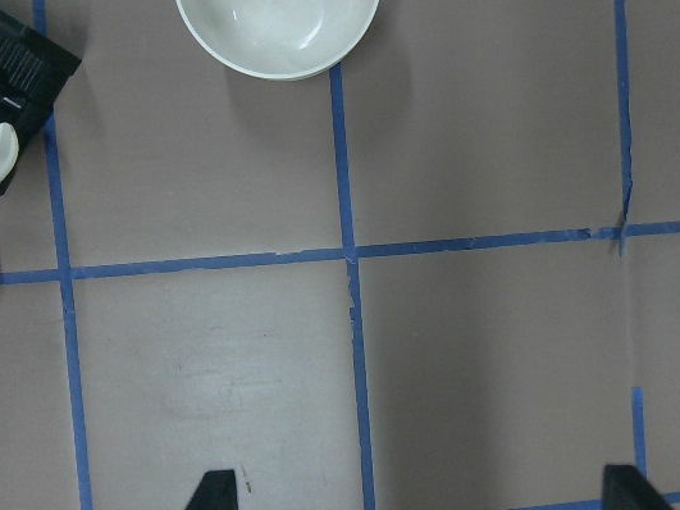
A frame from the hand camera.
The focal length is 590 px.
**Question:** Camera-to-spot at pixel (314,139) range?
(1) 50 centimetres (2) 82 centimetres
**Answer:** 1

**Question:** Find the real distance, not the image one, between the spot at pixel (214,85) and the spot at pixel (291,137).
(1) 2 centimetres (2) 8 centimetres (3) 5 centimetres (4) 3 centimetres
**Answer:** 2

**Question:** What's the range from the camera to the spot at pixel (214,85)?
(1) 101 centimetres (2) 50 centimetres
**Answer:** 2

**Question:** Range to the spot at pixel (103,12)?
(1) 71 centimetres (2) 50 centimetres
**Answer:** 2

**Question:** The spot at pixel (156,481) — depth?
(1) 51 centimetres (2) 34 centimetres
**Answer:** 1

**Question:** I'm checking: the spot at pixel (226,145) further than 100 centimetres from the camera?
(1) No (2) Yes
**Answer:** 1

**Question:** What is the depth value of the spot at pixel (524,256)?
(1) 50 centimetres (2) 103 centimetres (3) 24 centimetres (4) 12 centimetres
**Answer:** 1

**Question:** Is the spot at pixel (291,137) less than 71 centimetres from the camera?
(1) No (2) Yes
**Answer:** 2

